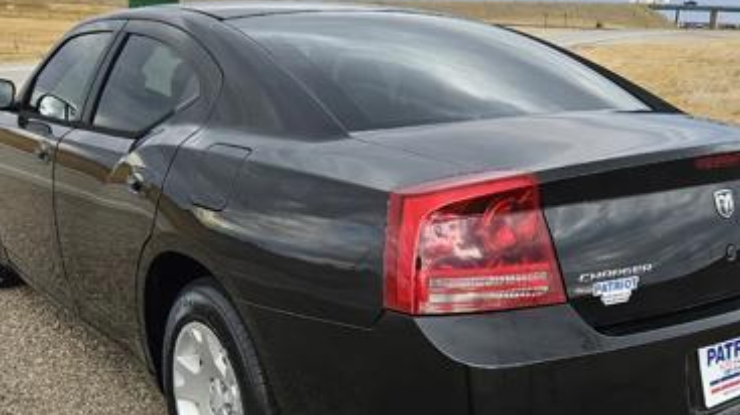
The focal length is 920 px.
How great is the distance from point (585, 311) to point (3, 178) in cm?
322

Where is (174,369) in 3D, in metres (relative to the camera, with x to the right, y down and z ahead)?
(-0.61, 0.51, 2.89)

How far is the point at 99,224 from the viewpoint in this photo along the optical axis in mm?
3267

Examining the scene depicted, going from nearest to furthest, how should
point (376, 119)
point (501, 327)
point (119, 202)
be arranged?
point (501, 327)
point (376, 119)
point (119, 202)

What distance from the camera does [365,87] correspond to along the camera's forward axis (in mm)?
2791

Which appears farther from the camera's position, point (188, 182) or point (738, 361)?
point (188, 182)

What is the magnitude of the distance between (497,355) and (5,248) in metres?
3.40

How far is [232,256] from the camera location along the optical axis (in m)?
2.45

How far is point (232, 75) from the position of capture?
9.39 feet

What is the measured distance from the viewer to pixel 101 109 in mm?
3504

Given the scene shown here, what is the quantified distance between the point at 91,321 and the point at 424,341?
205 cm

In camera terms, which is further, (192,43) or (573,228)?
(192,43)

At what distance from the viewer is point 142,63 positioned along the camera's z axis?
3.39 metres

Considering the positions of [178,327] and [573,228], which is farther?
[178,327]

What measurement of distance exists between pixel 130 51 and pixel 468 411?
7.09ft

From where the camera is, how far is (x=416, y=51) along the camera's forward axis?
3155 mm

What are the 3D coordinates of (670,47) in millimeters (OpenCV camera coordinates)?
(16020, -8535, 49102)

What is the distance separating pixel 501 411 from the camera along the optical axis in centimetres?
194

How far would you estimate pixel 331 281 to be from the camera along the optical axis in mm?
2152

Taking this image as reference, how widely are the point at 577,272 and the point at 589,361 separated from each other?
20cm

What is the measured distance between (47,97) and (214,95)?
56.0 inches

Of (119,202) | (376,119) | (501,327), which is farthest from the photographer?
(119,202)

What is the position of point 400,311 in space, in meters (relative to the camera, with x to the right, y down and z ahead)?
(0.07, 0.23, 1.99)
